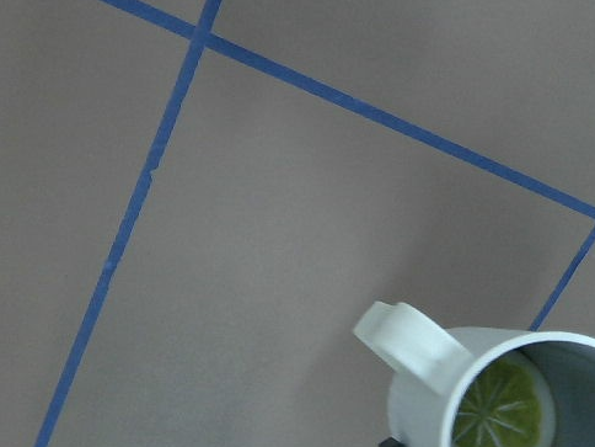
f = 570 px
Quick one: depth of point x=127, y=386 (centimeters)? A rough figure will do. 49 centimeters
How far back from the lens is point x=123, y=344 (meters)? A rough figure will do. 0.47 meters
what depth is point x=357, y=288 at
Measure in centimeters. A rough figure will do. 50 centimeters
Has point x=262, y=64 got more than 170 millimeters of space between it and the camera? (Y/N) Y
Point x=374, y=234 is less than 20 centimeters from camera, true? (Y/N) N
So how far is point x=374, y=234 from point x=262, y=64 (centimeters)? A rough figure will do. 17 centimeters
